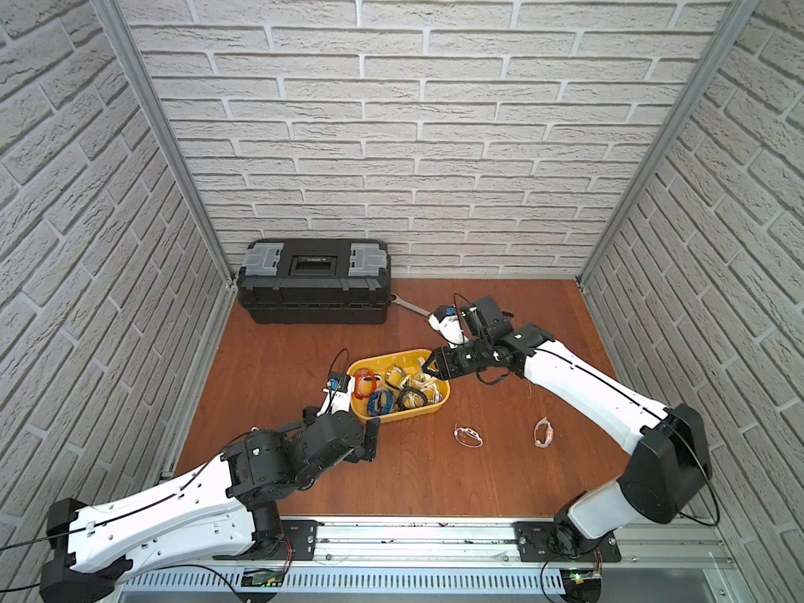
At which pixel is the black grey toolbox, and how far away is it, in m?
(321, 281), 0.978 m
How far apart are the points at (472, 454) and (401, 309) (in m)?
0.47
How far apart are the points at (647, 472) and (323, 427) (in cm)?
39.8
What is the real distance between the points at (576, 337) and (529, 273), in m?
0.28
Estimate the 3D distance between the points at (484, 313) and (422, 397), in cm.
33.2
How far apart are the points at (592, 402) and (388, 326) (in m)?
0.67
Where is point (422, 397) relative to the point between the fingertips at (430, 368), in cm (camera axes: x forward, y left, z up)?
7.3, 1.0, -8.0
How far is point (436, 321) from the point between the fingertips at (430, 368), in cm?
11.6
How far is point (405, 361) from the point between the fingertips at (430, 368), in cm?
16.7
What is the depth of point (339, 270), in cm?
99.8
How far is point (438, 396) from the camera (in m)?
0.91
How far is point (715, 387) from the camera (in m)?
0.77
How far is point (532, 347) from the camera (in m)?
0.58
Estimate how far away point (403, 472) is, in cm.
84.2
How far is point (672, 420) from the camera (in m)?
0.46
